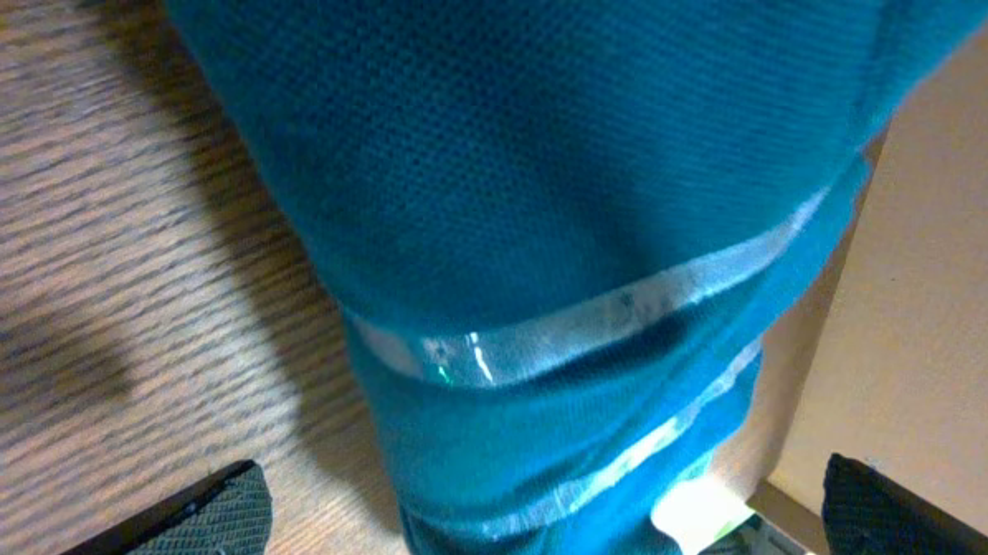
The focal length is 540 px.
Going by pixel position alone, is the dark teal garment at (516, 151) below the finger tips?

no

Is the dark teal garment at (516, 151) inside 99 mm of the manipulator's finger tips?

yes

